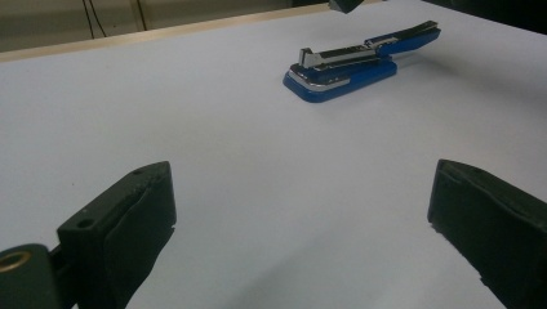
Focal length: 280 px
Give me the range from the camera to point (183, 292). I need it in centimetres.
about 14.2 centimetres
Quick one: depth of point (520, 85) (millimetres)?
about 324 millimetres
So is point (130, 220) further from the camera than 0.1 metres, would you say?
no
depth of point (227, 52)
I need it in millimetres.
about 351 millimetres
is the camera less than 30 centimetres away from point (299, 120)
yes
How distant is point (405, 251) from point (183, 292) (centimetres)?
about 12.7 centimetres
